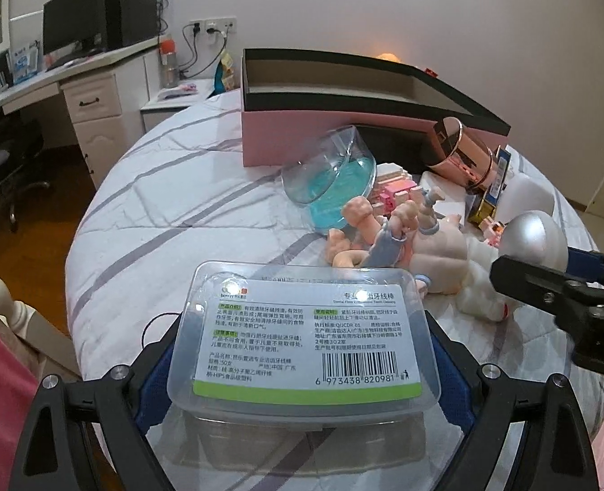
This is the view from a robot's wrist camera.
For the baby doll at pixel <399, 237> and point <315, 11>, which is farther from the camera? point <315, 11>
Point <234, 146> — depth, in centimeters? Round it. 22
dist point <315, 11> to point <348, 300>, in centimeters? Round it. 142
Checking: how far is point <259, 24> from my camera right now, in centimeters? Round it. 101
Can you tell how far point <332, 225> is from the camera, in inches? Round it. 6
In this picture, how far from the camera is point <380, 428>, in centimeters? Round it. 9
